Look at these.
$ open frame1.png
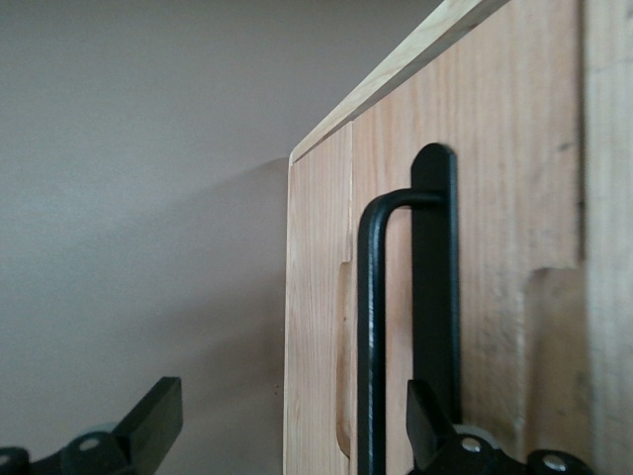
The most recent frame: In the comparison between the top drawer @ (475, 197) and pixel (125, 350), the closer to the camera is the top drawer @ (475, 197).
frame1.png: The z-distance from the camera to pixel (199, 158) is 37 cm.
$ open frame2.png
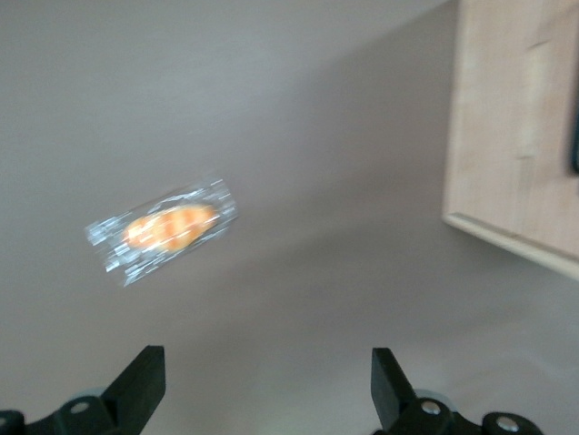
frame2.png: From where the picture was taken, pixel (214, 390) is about 58 cm away.
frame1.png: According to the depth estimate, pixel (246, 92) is 39 cm from the camera.
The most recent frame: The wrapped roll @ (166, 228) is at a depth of 51 cm.
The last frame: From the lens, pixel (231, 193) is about 52 cm away.
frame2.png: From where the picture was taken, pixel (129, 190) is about 50 cm away.
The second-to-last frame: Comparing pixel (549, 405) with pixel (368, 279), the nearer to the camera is pixel (549, 405).
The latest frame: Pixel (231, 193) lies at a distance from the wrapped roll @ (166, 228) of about 11 cm.
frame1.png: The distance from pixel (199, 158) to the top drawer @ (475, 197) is 30 cm.
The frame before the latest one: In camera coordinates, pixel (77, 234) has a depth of 33 cm.
